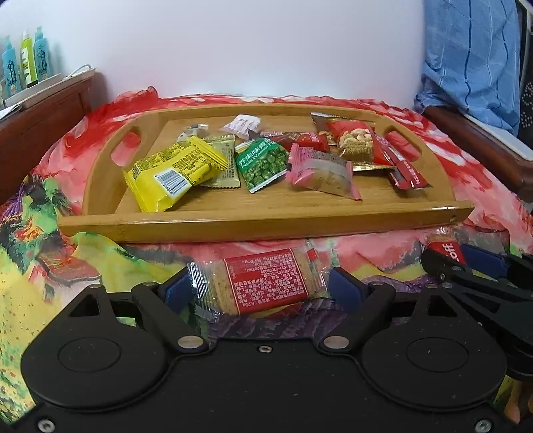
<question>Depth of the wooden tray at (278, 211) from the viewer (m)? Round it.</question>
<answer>It's 0.17m away.</answer>
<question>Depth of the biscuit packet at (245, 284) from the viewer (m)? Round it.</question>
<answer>It's 0.14m away.</answer>
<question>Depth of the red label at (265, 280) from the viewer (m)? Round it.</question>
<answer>It's 0.14m away.</answer>
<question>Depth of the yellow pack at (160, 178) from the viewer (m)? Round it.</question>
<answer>It's 0.19m away.</answer>
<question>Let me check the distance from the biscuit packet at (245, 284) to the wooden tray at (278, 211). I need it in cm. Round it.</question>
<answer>My estimate is 5cm.</answer>
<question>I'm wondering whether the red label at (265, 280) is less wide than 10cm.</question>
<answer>Yep</answer>
